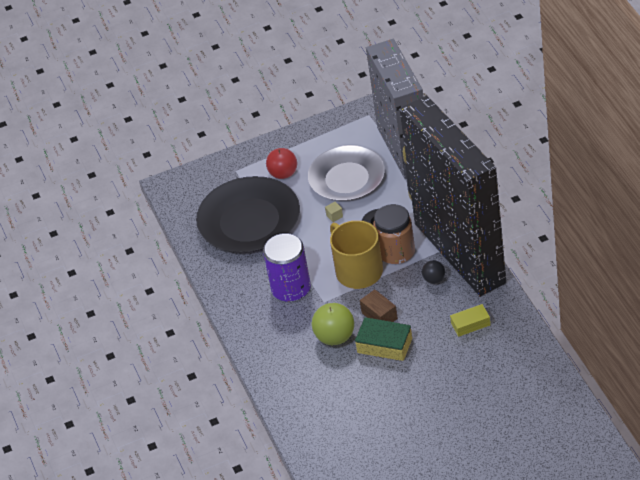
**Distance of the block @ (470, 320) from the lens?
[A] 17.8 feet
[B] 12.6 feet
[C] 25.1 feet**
B

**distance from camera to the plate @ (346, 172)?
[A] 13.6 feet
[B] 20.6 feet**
A

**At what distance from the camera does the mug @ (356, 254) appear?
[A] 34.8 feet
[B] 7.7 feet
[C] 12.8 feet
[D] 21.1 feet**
C

